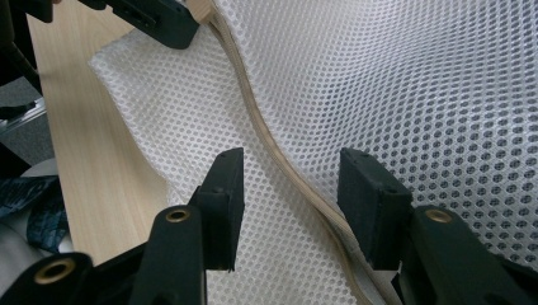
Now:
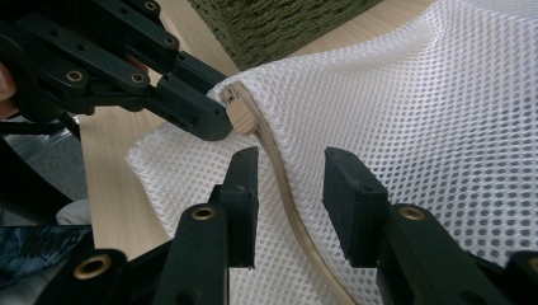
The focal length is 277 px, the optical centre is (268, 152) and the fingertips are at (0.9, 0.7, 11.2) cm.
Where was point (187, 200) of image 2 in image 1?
[152, 106]
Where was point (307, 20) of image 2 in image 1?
out of view
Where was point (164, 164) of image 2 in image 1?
[129, 71]
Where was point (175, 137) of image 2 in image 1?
[139, 46]
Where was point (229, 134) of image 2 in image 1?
[192, 40]
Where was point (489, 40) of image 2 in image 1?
out of view
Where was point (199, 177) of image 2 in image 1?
[165, 85]
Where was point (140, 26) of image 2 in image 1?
out of view
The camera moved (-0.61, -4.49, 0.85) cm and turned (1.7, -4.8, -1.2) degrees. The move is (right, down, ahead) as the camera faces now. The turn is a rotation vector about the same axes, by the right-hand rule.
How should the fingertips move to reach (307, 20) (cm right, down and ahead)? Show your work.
Same point in image 1: out of view, so can't triangulate
Depth by eye ≈ 25.0 cm
Right of the camera = (x − centre x) × depth ÷ focal length = (307 − 268) × 25.0 ÷ 277 = 3.5 cm
Down from the camera = (y − centre y) × depth ÷ focal length = (20 − 152) × 25.0 ÷ 277 = -11.9 cm
From the fingertips = (right, down, depth) − fingertips = (3.5, -11.9, 25.0) − (0.9, 0.7, 11.2) = (2.6, -12.6, 13.8) cm
Between the fingers? no
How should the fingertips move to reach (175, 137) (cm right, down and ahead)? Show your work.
Same point in image 1: (139, 46)
Lens distortion: small
With the camera's turn undone = (139, 46) rotated by (-1.7, 4.8, 1.2) degrees = (169, 56)
Disparity in y = 56 − 137 = -81 px
Pixels from centre = 56 − 152 = -96 px
Depth = (focal length × move down − pixels from centre × move ahead) ÷ disparity = (277 × (-4.49) − (-96) × 0.85) ÷ (-81) = (-1243.73 − (-81.6)) ÷ (-81) = -1162.13 ÷ (-81) = 14.3 cm
Right of the camera = (x − centre x) × depth ÷ focal length = (175 − 268) × 14.3 ÷ 277 = -4.8 cm
Down from the camera = (y − centre y) × depth ÷ focal length = (137 − 152) × 14.3 ÷ 277 = -0.8 cm
From the fingertips = (right, down, depth) − fingertips = (-4.8, -0.8, 14.3) − (0.9, 0.7, 11.2) = (-5.7, -1.5, 3.1) cm
Between the fingers? no
